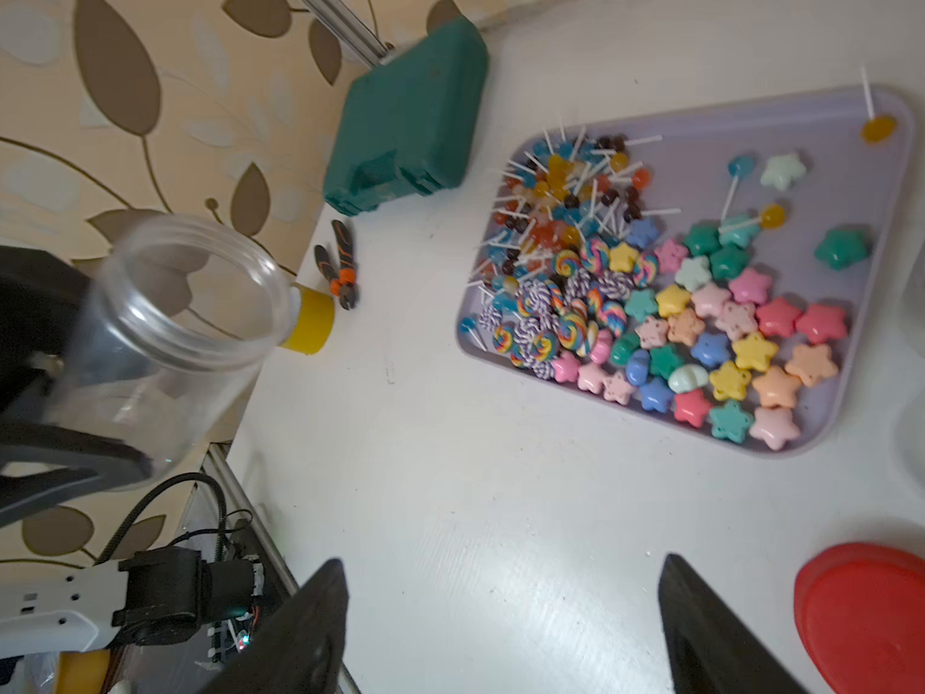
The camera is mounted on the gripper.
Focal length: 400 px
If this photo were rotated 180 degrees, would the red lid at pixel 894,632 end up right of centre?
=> no
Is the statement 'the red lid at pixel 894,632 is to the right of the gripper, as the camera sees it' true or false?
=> true
